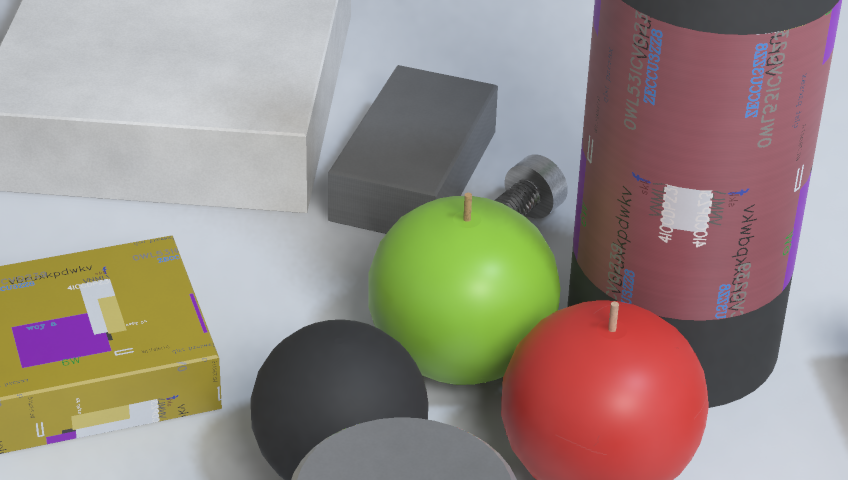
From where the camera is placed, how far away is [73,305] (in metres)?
0.667

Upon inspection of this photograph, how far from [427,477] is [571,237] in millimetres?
251

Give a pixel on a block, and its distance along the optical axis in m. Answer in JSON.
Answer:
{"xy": [411, 148], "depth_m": 0.746}

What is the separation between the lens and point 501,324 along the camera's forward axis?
0.641 metres

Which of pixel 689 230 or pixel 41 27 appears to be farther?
pixel 41 27

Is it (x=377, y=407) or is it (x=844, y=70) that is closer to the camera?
(x=377, y=407)

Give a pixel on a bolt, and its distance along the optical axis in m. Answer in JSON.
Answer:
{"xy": [534, 187], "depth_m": 0.742}

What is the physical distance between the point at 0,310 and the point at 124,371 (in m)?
0.055

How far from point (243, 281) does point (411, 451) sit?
217 mm

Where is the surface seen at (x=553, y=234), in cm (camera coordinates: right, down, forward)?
(4.9, -0.2, 74.6)

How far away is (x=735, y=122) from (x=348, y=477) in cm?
17.5

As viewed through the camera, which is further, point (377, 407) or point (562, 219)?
point (562, 219)

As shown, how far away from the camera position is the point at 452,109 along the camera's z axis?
2.518ft

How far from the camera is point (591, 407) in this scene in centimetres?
59.4

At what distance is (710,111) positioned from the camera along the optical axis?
23.40 inches

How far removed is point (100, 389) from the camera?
2.101ft

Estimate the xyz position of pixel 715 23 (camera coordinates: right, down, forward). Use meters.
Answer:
(0.086, -0.064, 0.576)

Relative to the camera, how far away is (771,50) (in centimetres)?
58.3

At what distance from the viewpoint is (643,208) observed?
2.048ft
